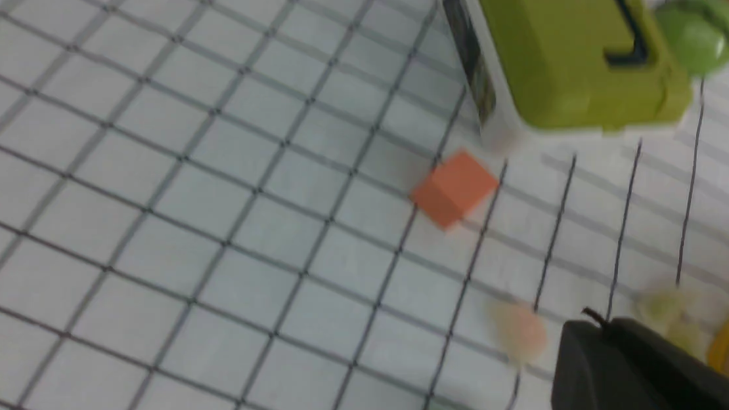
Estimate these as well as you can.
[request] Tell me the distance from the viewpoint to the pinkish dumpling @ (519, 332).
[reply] 366 millimeters
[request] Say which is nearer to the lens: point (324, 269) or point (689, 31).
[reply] Point (324, 269)
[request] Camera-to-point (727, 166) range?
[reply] 480 millimeters
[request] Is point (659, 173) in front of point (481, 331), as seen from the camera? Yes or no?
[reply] No
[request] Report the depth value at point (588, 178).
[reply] 434 millimeters
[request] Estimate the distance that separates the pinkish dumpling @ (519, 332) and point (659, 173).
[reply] 188 millimeters
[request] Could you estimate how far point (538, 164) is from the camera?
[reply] 426 millimeters
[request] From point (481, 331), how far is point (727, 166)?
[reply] 275 millimeters
